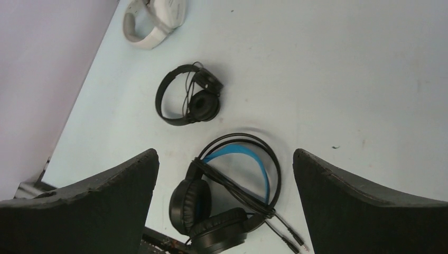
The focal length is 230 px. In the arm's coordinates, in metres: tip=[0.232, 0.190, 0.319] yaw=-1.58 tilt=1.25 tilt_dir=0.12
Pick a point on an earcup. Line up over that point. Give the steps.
Earcup: pixel (234, 216)
Where the gripper would land: (286, 189)
Gap right in the picture ≈ -0.077 m
Gap up in the picture ≈ -0.046 m
Picture right, in the arm's axes = (cos(yaw), sin(yaw)) = (cos(-1.58), sin(-1.58)) = (-0.009, -1.000)
Picture up, in the arm's axes = (-sin(yaw), cos(yaw)) = (1.000, -0.009)
Move = gap right × picture right + gap up × picture up = -0.077 × (-0.009, -1.000) + (-0.046) × (1.000, -0.009) = (-0.045, 0.077) m
Target = tip + move = (0.232, 0.190) + (-0.045, 0.077) = (0.187, 0.267) m
Distance to move = √((-0.045)² + 0.077²) = 0.089 m
Already lined up (within 0.02 m)? 0.089 ≥ 0.02, so no
